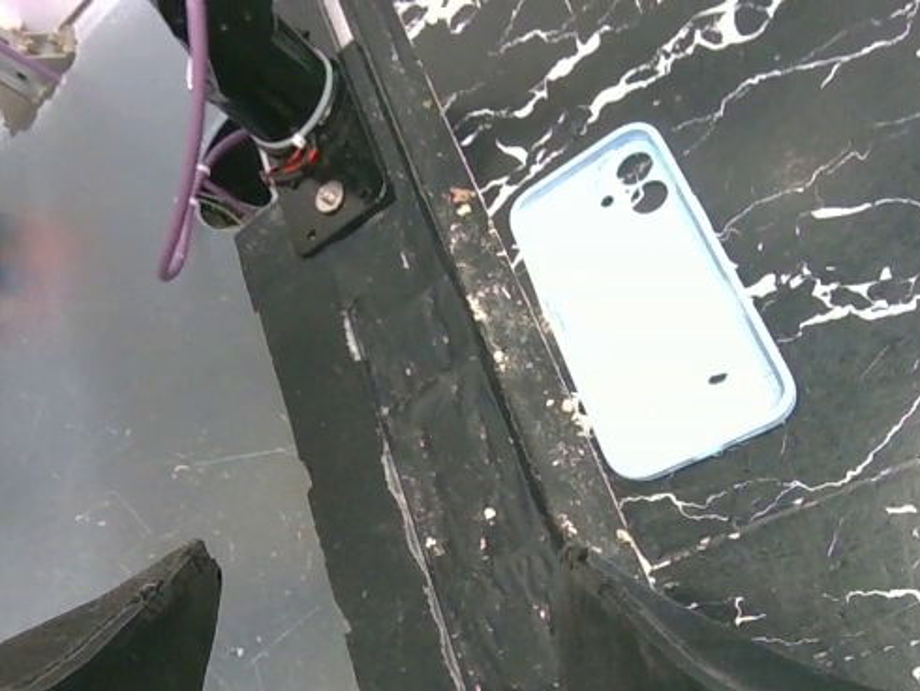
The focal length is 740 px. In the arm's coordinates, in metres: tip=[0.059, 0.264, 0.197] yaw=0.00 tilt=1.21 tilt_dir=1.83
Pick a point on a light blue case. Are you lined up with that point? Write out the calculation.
Light blue case: pixel (680, 376)
Where the gripper would land if lowered straight down: (638, 606)
Offset right in the picture ~ 0.026 m
Offset up in the picture ~ 0.091 m
Picture right, in the arm's axes = (cos(yaw), sin(yaw)) = (cos(0.00), sin(0.00)) = (1.000, 0.000)
Picture up, in the arm's axes = (-sin(yaw), cos(yaw)) = (0.000, 1.000)
Move = offset right * picture right + offset up * picture up = 0.026 * (1.000, 0.000) + 0.091 * (0.000, 1.000) = (0.026, 0.091) m
New position = tip + move = (0.059, 0.264) + (0.026, 0.091) = (0.085, 0.355) m
Distance to move = sqrt(0.026**2 + 0.091**2) = 0.095 m
Lined up (within 0.02 m)? 0.095 >= 0.02, so no
